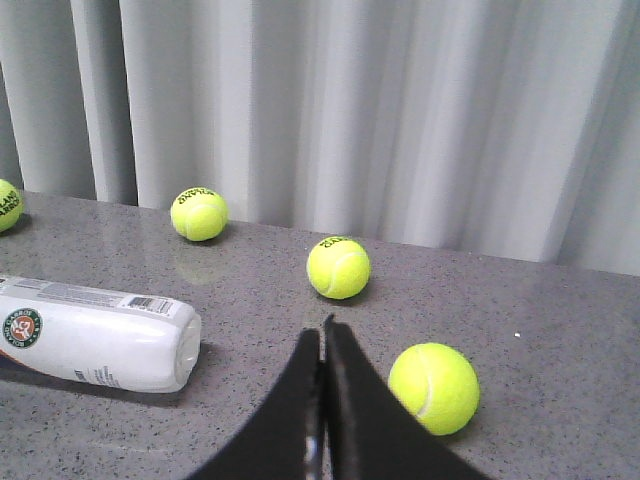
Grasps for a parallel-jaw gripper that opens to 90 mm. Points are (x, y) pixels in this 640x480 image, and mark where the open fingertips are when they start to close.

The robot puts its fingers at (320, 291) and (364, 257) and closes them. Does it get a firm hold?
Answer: Yes

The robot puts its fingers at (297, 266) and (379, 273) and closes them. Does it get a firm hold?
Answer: Yes

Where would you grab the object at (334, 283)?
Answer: [[306, 257], [368, 285]]

